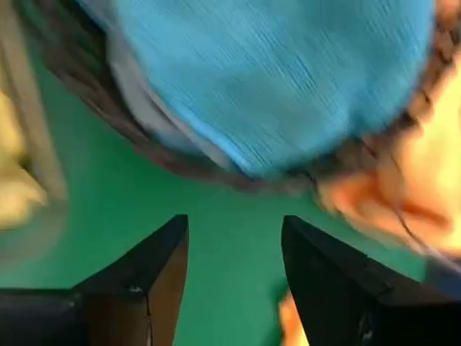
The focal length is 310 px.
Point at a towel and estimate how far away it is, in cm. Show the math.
Position in the image: (283, 75)
Edges: (151, 87), (413, 87)
Size in the image = 413 - 151 = 262 px
True size ≈ 15.0 cm
Distance = focal length · true size / size in the image = 310 · 15.0 / 262 = 17.7 cm
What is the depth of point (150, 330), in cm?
6.2
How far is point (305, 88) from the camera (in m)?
0.17
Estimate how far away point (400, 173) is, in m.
0.22
